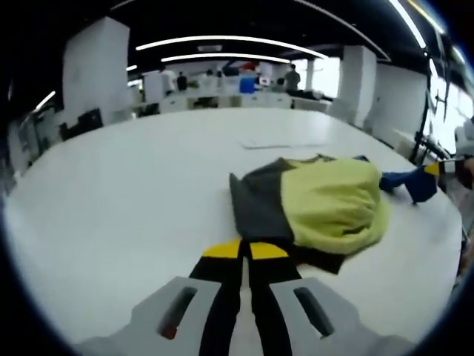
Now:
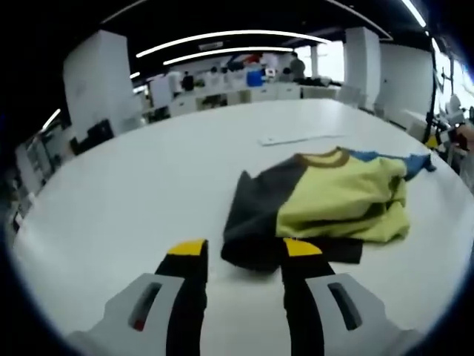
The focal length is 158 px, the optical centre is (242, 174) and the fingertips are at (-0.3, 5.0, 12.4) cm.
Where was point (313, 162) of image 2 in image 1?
[296, 166]
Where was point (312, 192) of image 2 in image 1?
[298, 195]
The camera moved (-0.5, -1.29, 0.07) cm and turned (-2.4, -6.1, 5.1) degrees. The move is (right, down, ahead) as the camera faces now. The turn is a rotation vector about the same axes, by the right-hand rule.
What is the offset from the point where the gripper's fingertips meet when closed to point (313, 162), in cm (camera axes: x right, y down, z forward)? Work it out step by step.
Match in image 1: (296, 166)
Lens distortion: small
Corrected for the turn = (296, 166) rotated by (2.4, 6.1, -5.1) degrees = (315, 153)
Parallax in y = 153 - 162 = -9 px, too small to triangulate
Depth ≈ 28.8 cm
Right of the camera ≈ 14.0 cm
Down from the camera ≈ -2.4 cm
From the fingertips = (right, down, depth) - fingertips = (14.0, -2.4, 28.8) - (-0.3, 5.0, 12.4) = (14.3, -7.4, 16.4) cm
Would closing now pinch that exact spot? no
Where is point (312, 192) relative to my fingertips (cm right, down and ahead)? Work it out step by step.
Match in image 1: (298, 195)
Lens distortion: small
Corrected for the turn = (298, 195) rotated by (2.4, 6.1, -5.1) degrees = (319, 183)
Parallax in y = 183 - 192 = -9 px, too small to triangulate
Depth ≈ 17.2 cm
Right of the camera ≈ 8.2 cm
Down from the camera ≈ 2.1 cm
From the fingertips = (right, down, depth) - fingertips = (8.2, 2.1, 17.2) - (-0.3, 5.0, 12.4) = (8.5, -2.9, 4.8) cm
Would closing now pinch that exact spot? no
